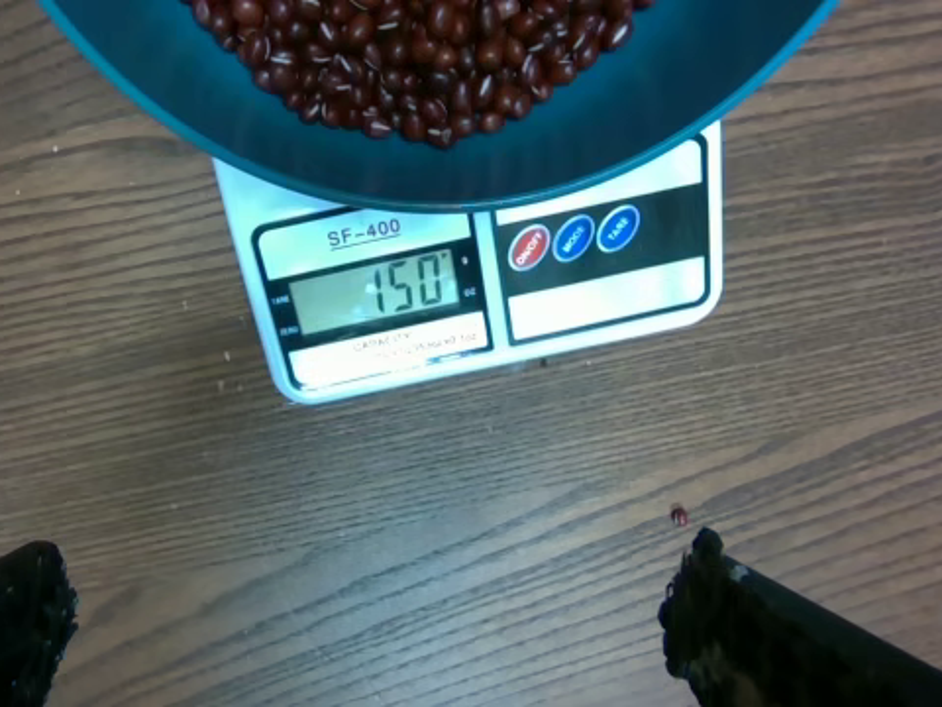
Would you say the display or the blue bowl is farther from the camera?
the display
Could you tell me how long the display is in the real world? A rough figure will do.
52 mm
the display how wide
A rough figure will do.
18 mm
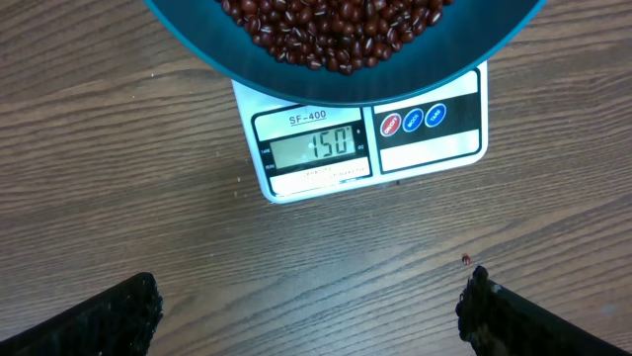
Would you say the display at (328, 143) or the blue bowl is farther from the camera?
the display
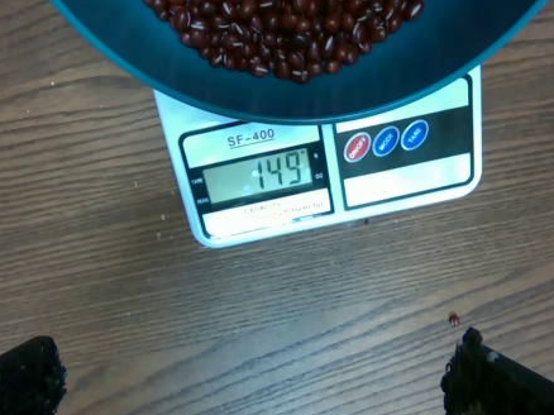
Would you say the blue bowl or the display at (277, 171) is farther from the camera?
the display
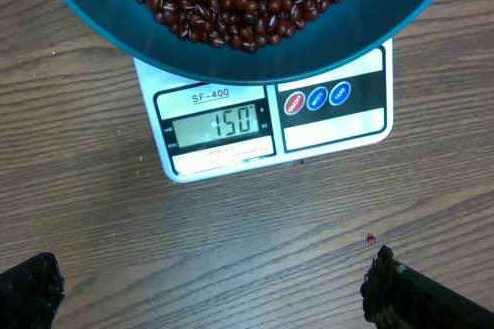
Would you say the blue bowl or the display at (231, 122) is farther from the camera?
the display
